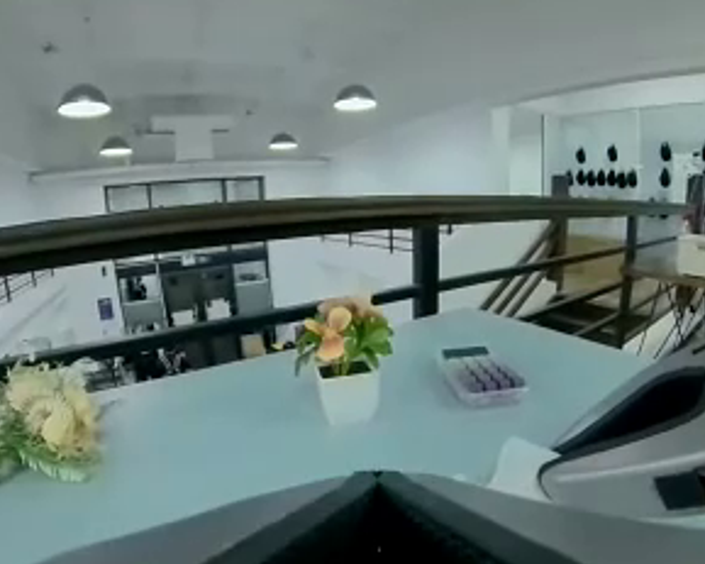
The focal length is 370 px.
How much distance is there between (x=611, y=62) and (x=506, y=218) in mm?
3041

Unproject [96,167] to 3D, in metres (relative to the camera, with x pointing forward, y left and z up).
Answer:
(5.340, 4.258, 1.902)

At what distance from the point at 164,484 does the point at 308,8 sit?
4636 mm

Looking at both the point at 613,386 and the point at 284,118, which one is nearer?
the point at 613,386

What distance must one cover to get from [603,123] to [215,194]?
250.15 inches

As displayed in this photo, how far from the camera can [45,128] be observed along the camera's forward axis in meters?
4.47

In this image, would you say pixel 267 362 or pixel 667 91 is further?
pixel 667 91

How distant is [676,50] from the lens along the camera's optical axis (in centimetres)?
209.8

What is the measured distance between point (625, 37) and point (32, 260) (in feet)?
13.27

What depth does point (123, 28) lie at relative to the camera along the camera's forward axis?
127.69 inches

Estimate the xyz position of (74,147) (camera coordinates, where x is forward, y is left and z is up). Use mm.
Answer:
(4913, 4404, 2118)

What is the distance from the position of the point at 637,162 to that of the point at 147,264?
8041mm

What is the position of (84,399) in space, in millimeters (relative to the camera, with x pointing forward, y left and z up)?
(403, 342, -148)

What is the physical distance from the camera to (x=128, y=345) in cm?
61.5

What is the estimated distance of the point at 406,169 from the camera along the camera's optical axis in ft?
17.37

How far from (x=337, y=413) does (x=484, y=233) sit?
301.5 cm

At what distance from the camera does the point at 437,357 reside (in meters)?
0.53

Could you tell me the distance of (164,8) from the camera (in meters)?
3.16

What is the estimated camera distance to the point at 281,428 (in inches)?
15.78

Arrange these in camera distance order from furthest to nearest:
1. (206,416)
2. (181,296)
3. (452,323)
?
(181,296), (452,323), (206,416)

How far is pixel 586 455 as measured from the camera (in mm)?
135

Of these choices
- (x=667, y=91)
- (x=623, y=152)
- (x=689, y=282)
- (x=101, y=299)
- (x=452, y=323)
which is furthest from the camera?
(x=101, y=299)

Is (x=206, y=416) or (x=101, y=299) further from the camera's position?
(x=101, y=299)
